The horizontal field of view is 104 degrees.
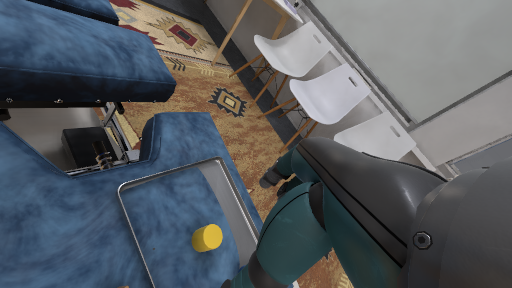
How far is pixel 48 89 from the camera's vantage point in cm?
38.3

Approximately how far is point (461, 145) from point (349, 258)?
2.066 metres

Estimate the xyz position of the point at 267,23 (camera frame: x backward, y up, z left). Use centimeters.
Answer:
(-231.9, 137.7, -13.1)

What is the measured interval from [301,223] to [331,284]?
1521 mm

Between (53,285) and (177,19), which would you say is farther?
(177,19)

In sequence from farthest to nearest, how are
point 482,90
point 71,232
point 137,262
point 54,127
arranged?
point 482,90
point 54,127
point 137,262
point 71,232

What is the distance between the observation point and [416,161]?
5.721 ft

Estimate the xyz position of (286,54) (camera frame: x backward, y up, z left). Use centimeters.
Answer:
(-197.2, 87.0, -29.6)

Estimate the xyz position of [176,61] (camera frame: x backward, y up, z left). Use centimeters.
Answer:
(-154.8, 62.9, 60.6)

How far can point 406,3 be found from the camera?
5.173ft

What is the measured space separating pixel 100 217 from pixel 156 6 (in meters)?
2.157

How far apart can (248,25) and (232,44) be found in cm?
29.0

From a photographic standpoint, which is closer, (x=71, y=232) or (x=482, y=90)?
(x=71, y=232)

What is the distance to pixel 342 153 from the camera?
93 millimetres

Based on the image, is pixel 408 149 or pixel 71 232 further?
pixel 408 149

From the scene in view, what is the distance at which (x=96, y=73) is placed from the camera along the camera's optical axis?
418 millimetres

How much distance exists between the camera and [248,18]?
2.448m

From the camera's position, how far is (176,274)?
317mm

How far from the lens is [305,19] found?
205.7cm

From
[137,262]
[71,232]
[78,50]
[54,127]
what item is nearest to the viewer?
[71,232]

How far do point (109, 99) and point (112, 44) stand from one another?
4.88 inches

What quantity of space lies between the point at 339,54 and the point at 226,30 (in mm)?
1518

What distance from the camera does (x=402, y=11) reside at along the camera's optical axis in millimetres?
1597
